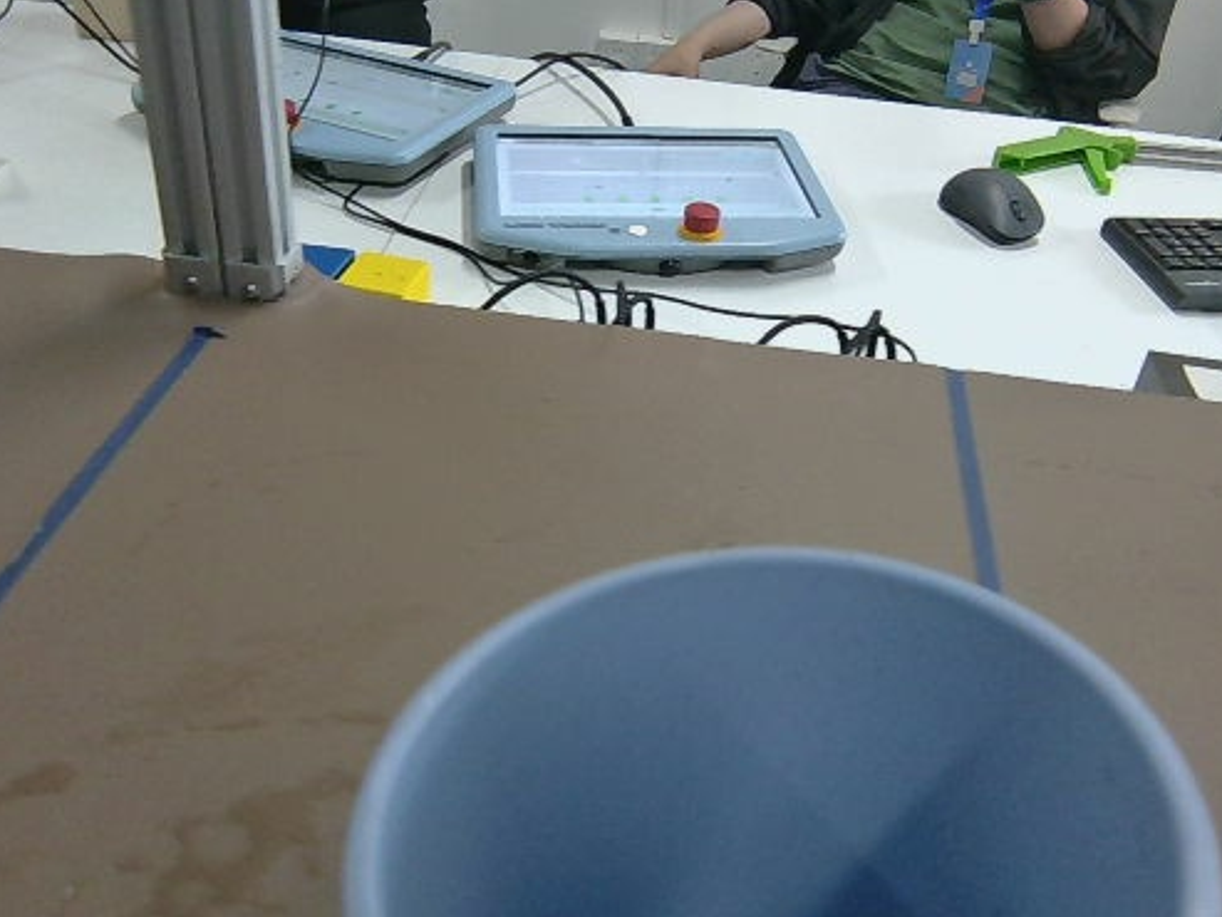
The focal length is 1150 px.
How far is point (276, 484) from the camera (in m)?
0.51
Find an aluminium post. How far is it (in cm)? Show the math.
Pixel: (202, 18)
Opposite edges: (137, 39), (277, 28)
Size in pixels = √((277 - 137)² + (39 - 28)²) = 140 px
Physical size ≈ 6.5 cm
Depth = focal length · physical size / size in pixels = 1150 · 6.5 / 140 = 53.4 cm
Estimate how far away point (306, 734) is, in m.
0.40
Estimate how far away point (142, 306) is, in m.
0.62
